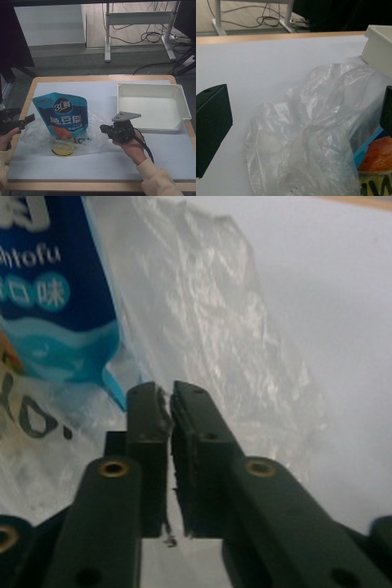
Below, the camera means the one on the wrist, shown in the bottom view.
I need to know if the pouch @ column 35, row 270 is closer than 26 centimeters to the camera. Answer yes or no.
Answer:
Yes
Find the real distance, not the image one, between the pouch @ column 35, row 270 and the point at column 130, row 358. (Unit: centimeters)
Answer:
About 6 centimeters
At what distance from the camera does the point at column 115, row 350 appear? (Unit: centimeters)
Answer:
About 16 centimeters
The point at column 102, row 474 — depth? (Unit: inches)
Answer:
About 3 inches
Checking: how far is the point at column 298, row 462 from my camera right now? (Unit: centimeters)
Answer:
About 19 centimeters
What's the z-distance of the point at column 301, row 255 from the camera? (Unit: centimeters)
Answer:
About 32 centimeters
